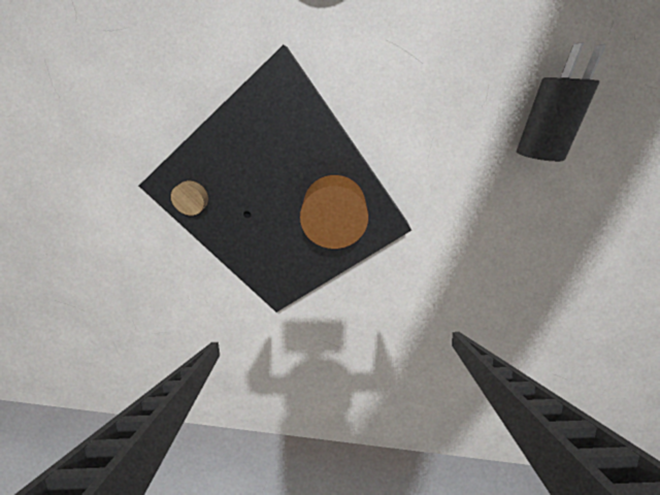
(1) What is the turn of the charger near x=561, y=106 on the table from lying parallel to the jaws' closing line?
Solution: 84°.
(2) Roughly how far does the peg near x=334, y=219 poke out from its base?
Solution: 2.5 centimeters.
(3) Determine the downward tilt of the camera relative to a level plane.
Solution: 60°.
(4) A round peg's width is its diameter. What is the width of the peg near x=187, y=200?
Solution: 2.3 centimeters.
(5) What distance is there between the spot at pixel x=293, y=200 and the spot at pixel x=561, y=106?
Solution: 18.1 centimeters.
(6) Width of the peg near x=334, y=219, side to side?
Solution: 4.7 centimeters.
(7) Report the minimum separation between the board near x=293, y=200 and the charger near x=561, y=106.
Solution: 8.9 centimeters.
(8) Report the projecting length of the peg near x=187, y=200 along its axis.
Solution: 0.9 centimeters.
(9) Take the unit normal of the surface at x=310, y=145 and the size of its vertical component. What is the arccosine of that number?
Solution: 0°.
